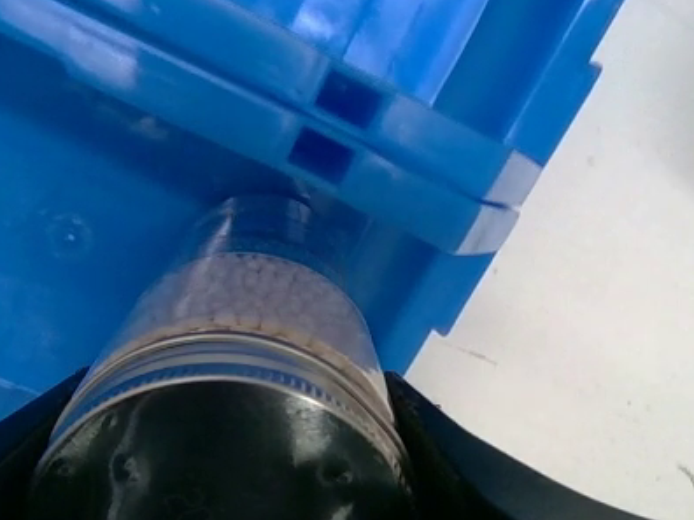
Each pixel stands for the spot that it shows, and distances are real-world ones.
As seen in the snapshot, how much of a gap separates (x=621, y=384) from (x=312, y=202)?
5.86 inches

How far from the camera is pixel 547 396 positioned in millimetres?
280

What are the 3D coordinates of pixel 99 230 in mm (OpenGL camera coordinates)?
(-85, 10, -230)

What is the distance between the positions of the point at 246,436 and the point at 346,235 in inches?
5.29

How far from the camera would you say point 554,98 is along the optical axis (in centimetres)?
18.8

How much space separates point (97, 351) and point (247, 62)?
6.27 inches

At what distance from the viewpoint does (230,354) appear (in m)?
0.090

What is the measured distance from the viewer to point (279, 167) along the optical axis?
0.407 ft

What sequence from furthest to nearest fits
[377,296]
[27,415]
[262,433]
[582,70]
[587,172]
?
[587,172]
[377,296]
[582,70]
[27,415]
[262,433]

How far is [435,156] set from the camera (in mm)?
128

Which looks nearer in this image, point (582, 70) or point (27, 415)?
point (27, 415)

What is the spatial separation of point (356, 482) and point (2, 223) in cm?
18.5

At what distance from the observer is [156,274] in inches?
9.33

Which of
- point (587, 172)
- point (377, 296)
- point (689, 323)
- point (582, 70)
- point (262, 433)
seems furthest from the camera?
point (689, 323)

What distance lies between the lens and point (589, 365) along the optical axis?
27.9cm

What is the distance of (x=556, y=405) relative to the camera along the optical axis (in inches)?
11.09

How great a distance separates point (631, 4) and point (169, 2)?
18.1 cm

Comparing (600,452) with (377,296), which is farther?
(600,452)

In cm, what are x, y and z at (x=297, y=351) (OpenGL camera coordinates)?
(-0.7, -1.3, -9.7)

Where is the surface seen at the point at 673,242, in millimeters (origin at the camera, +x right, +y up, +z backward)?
(120, 6, -268)

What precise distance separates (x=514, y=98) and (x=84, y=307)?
6.15 inches

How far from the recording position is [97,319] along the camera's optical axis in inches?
9.38

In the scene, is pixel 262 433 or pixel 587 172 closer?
pixel 262 433
